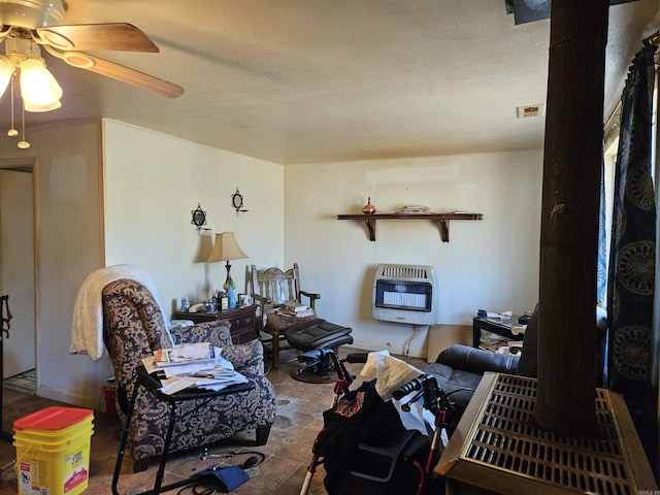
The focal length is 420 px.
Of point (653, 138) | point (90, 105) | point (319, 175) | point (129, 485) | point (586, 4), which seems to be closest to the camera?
point (586, 4)

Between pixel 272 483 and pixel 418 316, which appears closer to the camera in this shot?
pixel 272 483

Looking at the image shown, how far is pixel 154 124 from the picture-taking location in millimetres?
3350

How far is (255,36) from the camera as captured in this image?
5.84ft

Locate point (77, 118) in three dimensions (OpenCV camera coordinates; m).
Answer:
(-1.89, -0.97, 3.17)

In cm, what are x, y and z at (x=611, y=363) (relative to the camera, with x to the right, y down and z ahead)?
(114, 47, 172)

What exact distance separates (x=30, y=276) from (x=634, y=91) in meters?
4.97

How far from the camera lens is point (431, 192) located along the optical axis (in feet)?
15.5

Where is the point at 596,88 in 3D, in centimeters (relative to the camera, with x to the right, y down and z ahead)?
(75, -45, 119)

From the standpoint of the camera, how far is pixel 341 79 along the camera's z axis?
2.30m

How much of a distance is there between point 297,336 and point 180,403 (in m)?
1.65

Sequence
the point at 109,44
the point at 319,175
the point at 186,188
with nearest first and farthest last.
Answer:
the point at 109,44 < the point at 186,188 < the point at 319,175

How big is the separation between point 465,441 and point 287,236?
4.49m

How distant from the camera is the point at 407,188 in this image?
483 centimetres

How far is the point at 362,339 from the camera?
5129 mm

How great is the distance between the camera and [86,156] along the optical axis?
3246 mm

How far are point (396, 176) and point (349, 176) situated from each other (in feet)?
1.94

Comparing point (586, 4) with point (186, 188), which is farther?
point (186, 188)

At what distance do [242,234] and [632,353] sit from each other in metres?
3.85

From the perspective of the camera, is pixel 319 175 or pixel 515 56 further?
pixel 319 175

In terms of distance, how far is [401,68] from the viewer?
2.13m

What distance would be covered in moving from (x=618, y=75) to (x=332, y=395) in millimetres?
2972

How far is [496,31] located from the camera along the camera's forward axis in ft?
5.66
